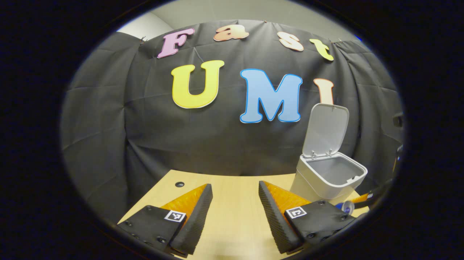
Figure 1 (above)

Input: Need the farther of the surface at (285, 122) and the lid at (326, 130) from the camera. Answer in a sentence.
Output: It's the surface at (285, 122).
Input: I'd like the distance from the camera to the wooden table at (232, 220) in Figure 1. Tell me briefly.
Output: Looks like 13.8 inches.
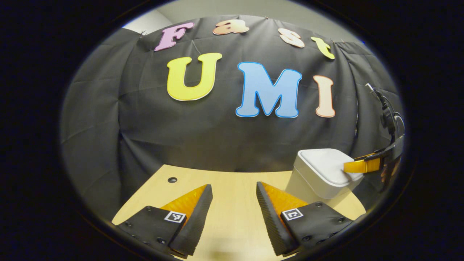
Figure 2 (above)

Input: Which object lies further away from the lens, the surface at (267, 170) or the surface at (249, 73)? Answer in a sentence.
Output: The surface at (267, 170) is more distant.
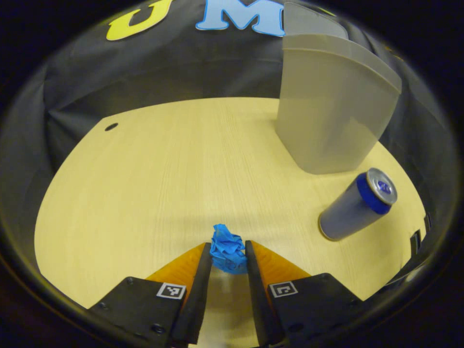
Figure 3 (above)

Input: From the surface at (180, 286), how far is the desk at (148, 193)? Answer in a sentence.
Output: I'd say 8.1 inches.
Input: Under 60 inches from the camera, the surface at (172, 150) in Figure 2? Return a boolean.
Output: true
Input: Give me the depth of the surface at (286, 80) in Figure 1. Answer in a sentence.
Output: The depth is 21.6 inches.
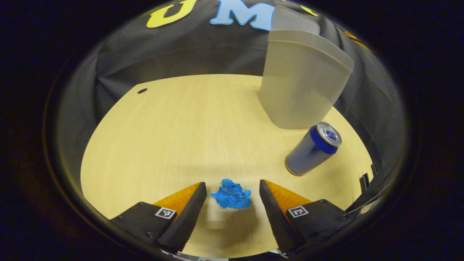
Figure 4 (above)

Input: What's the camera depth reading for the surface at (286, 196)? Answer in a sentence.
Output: That's 3.6 inches.
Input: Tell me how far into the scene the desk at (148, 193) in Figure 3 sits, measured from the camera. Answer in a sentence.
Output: It's roughly 9.1 inches from the lens.
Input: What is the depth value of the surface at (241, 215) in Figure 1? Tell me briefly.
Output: About 15.0 inches.
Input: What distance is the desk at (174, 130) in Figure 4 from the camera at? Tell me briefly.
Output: Close to 10.3 inches.
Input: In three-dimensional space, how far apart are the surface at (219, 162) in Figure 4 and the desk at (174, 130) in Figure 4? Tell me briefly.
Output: Close to 5.7 inches.
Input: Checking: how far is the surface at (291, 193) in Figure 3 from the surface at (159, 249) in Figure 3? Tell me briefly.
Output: About 8.8 inches apart.
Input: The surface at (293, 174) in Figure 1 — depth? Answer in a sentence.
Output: The camera is 27.7 inches from the surface at (293, 174) in Figure 1.
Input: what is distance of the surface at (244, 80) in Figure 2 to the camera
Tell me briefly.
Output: 21.1 inches, roughly.
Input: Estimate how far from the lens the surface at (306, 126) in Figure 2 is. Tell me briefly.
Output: Around 24.1 inches.
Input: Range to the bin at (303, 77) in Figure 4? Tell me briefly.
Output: 6.5 inches.
